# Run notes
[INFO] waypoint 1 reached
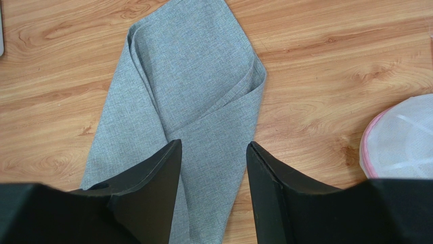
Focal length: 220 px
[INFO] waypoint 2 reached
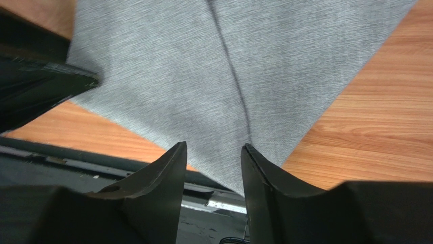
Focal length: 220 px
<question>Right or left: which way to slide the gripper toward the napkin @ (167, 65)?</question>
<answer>left</answer>
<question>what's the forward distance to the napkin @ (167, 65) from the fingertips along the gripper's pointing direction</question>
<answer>about 73 mm</answer>
